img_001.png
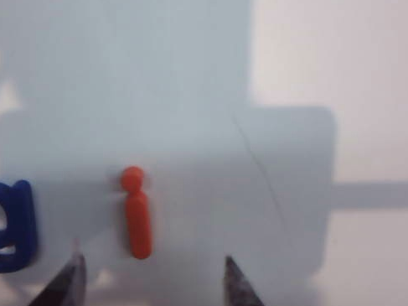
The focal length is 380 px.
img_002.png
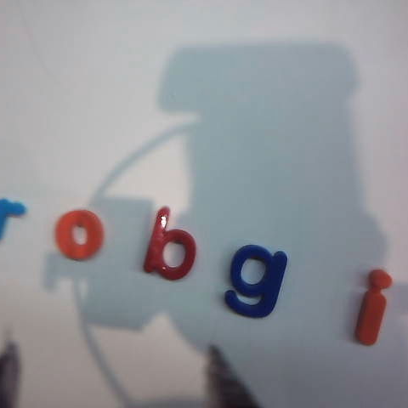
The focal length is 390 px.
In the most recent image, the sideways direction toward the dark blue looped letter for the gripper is right.
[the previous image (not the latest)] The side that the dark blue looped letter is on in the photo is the left.
